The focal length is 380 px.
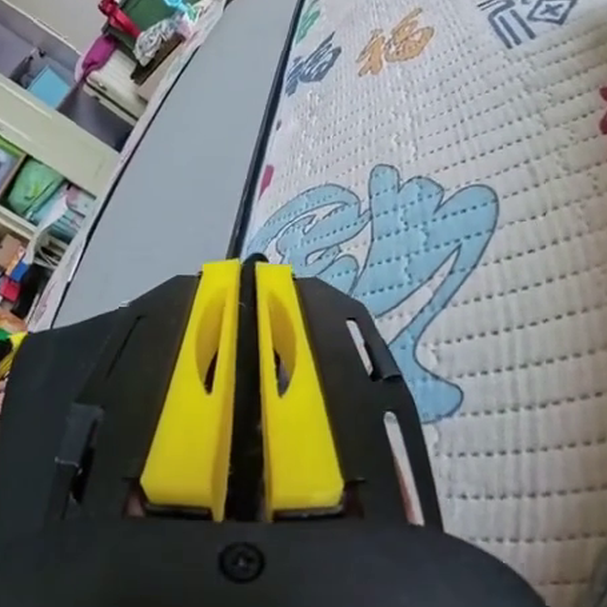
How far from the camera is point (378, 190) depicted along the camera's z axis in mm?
384

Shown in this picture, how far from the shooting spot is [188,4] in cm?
307.7

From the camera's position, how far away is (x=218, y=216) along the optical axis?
599mm

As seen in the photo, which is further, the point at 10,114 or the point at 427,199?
the point at 10,114

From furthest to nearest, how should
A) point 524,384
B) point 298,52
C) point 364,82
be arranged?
point 298,52 > point 364,82 > point 524,384

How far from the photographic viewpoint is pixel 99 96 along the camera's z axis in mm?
4109

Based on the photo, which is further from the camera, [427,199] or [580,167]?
[427,199]

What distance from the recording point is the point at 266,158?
0.58 metres

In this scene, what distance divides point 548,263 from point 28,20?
21.228 feet

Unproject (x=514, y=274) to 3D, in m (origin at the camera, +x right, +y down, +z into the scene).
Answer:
(0.154, -0.019, 0.255)

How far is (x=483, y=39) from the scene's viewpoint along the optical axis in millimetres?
357

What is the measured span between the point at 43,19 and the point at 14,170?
2.31 metres

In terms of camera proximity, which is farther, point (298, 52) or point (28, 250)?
point (28, 250)

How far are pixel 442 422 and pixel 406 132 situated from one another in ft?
0.99

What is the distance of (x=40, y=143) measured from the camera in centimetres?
415.1

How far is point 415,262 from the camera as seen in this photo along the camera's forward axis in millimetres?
318

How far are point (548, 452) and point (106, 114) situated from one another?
6506 millimetres

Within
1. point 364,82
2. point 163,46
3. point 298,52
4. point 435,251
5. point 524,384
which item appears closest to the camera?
point 524,384

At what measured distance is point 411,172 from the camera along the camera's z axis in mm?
361

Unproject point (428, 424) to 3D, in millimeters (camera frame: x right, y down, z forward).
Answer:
(89, 85, 253)

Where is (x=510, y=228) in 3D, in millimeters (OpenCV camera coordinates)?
(162, -55, 269)

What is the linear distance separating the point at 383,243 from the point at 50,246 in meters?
5.26

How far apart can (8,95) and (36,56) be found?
922mm
